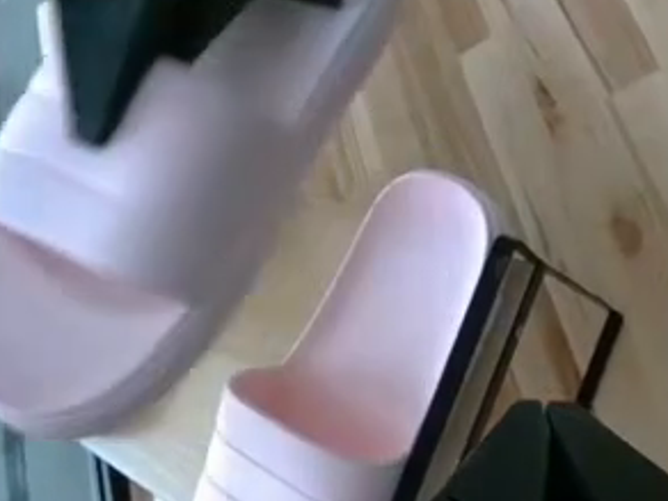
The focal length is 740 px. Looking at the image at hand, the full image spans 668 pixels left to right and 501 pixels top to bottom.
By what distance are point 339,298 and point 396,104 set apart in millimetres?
293

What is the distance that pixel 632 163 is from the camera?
0.480 meters

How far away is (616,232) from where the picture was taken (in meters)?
0.473

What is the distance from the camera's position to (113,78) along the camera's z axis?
234mm

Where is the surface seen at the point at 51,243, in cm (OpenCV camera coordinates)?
(-7.9, -0.1, 23.4)

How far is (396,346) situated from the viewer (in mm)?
341

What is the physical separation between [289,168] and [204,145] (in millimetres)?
25

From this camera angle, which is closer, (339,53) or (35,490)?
(339,53)

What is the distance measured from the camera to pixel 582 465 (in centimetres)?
7.6

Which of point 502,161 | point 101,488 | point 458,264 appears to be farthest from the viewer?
point 101,488

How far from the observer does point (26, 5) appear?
2902 mm

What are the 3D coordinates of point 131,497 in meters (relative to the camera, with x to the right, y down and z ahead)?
(-0.171, 0.215, 0.672)

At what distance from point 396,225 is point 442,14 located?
1.055 feet

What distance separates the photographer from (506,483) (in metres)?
0.072

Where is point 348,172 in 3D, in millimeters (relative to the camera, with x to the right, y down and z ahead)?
(15, -63, 629)

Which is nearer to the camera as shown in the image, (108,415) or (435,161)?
(108,415)

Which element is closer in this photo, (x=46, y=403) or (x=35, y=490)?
(x=46, y=403)

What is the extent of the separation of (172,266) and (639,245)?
1.113 feet

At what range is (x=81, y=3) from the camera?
0.240m

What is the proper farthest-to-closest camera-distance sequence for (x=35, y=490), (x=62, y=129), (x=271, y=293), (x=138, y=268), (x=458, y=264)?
(x=35, y=490)
(x=271, y=293)
(x=458, y=264)
(x=62, y=129)
(x=138, y=268)

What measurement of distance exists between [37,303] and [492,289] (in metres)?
0.173

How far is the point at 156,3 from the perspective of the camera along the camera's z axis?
0.229 m
